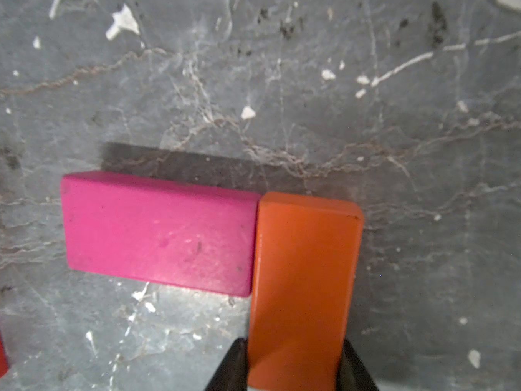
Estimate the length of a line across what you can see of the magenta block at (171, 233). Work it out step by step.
True size ≈ 6.0 cm
Opposite edges: (63, 218), (253, 245)
Apparent size = √((253 - 63)² + (245 - 218)²) = 192 px
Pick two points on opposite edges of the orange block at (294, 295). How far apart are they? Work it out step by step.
True size ≈ 2.9 cm
Opposite edges: (253, 290), (350, 303)
Apparent size = √((350 - 253)² + (303 - 290)²) = 98 px
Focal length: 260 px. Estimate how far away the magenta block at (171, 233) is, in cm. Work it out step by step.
Distance = focal length × true size / apparent size = 260 × 6.0 / 192 = 8.1 cm
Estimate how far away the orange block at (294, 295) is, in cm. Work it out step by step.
Distance = focal length × true size / apparent size = 260 × 2.9 / 98 = 7.7 cm
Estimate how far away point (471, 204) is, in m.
0.084
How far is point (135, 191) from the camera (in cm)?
7.5
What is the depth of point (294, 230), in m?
0.073
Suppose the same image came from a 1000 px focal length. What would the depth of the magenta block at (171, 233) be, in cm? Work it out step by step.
Distance = focal length × true size / apparent size = 1000 × 6.0 / 192 = 31.2 cm
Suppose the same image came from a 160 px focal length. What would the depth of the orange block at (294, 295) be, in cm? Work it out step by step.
Distance = focal length × true size / apparent size = 160 × 2.9 / 98 = 4.7 cm
